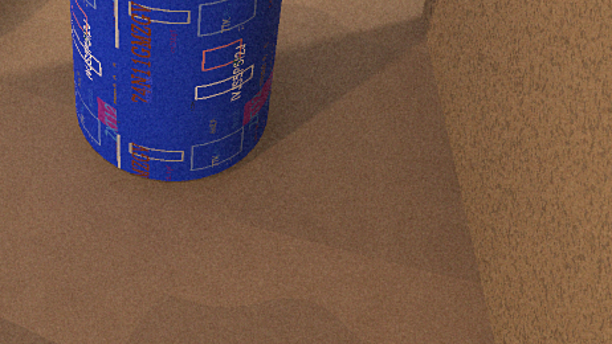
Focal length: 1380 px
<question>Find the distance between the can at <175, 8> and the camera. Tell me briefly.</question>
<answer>Close to 38.8 centimeters.</answer>
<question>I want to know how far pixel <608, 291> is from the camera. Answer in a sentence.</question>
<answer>The camera is 33.5 centimeters from pixel <608, 291>.</answer>
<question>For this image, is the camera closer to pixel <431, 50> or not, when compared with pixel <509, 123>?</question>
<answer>No</answer>
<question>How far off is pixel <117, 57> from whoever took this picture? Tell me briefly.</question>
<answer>About 41.0 centimeters.</answer>
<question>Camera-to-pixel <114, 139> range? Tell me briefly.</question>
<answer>44.3 centimeters or so.</answer>
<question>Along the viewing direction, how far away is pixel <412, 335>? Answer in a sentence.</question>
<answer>It's roughly 43.2 centimeters from the lens.</answer>
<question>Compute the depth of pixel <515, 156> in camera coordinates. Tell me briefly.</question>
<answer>About 40.6 centimeters.</answer>
